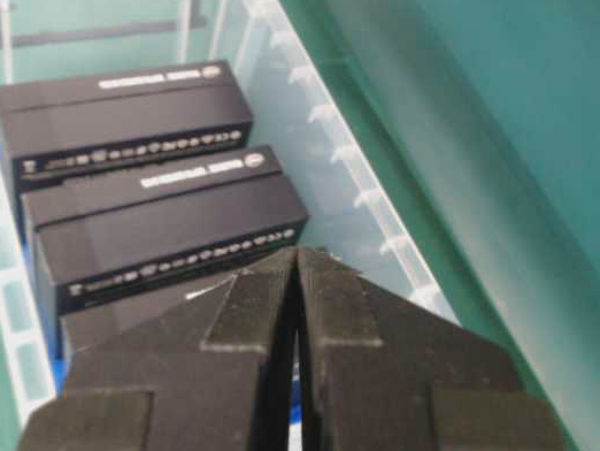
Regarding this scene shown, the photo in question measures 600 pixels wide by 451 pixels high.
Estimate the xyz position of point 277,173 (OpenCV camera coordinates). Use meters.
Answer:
(-0.013, -0.030, 0.423)

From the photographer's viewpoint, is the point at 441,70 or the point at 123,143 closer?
the point at 123,143

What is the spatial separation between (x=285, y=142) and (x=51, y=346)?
172mm

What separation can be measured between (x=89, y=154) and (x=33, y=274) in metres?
0.070

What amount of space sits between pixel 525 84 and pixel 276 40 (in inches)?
7.94

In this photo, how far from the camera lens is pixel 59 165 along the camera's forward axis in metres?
0.401

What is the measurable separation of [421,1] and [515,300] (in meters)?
0.254

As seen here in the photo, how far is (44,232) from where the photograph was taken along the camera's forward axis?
14.30 inches

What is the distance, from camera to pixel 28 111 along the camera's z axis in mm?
402

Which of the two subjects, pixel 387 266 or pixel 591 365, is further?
pixel 591 365

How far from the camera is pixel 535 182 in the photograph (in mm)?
543

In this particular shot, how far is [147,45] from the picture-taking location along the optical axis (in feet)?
1.564

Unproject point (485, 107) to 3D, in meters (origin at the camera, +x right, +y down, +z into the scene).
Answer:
(0.142, -0.090, 0.571)

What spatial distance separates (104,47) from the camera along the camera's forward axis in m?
0.464

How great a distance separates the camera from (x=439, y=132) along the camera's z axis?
0.603 metres

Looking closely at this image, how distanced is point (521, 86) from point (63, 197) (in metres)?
0.330

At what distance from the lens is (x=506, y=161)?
56.1cm

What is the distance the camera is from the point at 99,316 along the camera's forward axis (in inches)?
13.69

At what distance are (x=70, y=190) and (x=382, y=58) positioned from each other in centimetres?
35.4

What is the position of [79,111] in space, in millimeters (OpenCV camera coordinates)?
(-121, -63, 410)
